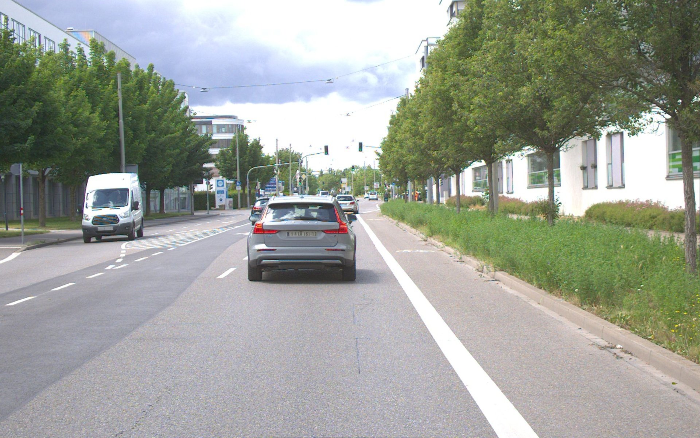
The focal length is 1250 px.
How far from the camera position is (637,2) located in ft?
49.6

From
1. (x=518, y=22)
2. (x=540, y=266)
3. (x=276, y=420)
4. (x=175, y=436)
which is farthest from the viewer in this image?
(x=518, y=22)

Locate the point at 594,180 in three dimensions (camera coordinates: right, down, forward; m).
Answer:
(11.86, -1.65, 60.06)

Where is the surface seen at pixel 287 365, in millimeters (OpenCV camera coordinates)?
(-533, 1314, 10988)

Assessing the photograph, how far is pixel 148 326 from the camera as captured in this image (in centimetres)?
1449

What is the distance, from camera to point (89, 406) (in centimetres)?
886

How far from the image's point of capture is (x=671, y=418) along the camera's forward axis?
8.50 m

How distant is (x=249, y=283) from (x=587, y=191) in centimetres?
4268

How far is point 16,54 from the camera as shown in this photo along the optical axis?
50.2 meters

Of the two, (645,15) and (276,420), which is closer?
(276,420)

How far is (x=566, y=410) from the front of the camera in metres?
8.87

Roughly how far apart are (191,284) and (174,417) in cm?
1298

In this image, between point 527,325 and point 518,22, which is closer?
point 527,325

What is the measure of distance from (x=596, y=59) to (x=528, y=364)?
305 inches

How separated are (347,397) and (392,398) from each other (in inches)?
13.9

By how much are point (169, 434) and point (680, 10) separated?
9.95 m

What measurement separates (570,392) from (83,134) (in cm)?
5008

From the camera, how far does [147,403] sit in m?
9.04

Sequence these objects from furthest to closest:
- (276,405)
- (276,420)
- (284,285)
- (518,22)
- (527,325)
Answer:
1. (518,22)
2. (284,285)
3. (527,325)
4. (276,405)
5. (276,420)

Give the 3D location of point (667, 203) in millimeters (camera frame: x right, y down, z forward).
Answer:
(11031, -392, 43040)

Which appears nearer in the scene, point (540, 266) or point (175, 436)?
point (175, 436)

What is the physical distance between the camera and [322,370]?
10792 mm

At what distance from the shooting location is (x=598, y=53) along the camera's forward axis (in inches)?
659
